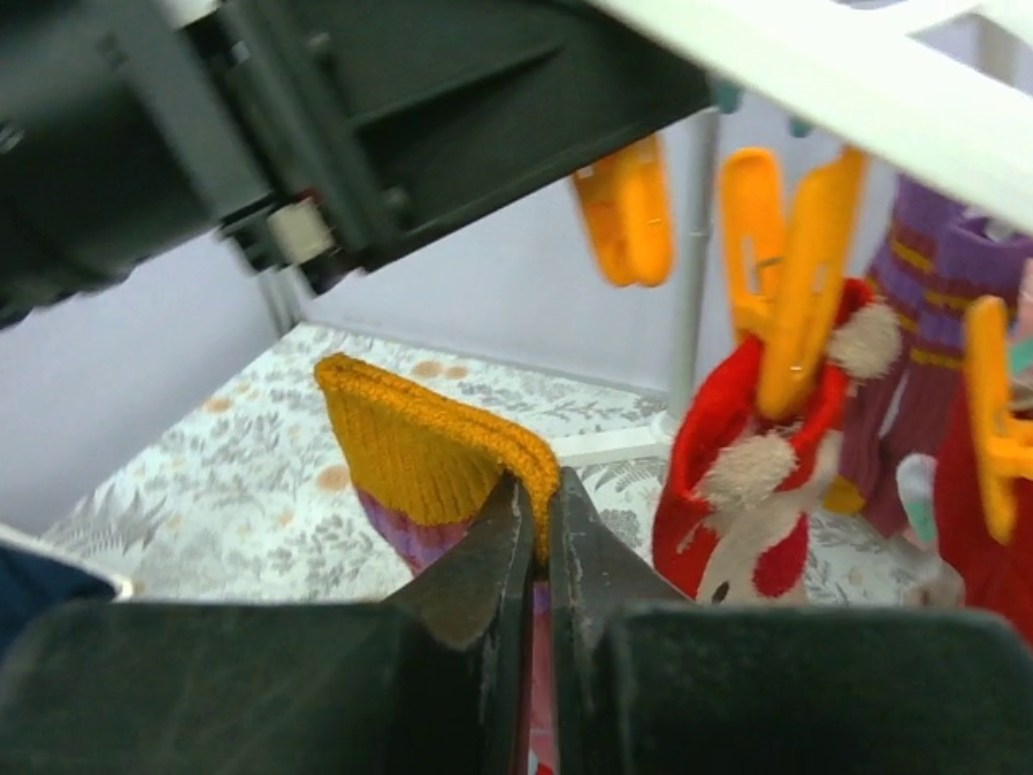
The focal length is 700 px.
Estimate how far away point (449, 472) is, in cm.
14.3
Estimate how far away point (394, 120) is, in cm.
13.1
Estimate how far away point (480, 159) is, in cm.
13.9
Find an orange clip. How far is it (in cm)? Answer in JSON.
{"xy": [622, 184], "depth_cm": 15.5}
